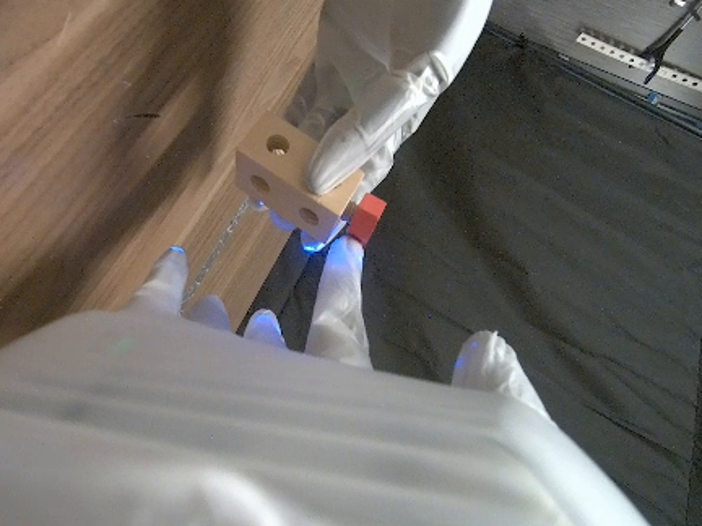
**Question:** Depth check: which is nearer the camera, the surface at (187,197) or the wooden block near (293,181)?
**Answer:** the wooden block near (293,181)

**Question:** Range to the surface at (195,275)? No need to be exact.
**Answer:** 352 mm

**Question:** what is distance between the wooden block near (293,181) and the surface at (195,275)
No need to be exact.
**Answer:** 218 mm

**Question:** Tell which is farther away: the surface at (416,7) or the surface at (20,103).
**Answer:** the surface at (416,7)

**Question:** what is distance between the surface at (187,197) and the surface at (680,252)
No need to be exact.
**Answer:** 985 mm

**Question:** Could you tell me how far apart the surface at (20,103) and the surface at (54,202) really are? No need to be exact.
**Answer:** 47 mm

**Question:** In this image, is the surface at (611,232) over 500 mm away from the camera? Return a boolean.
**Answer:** true

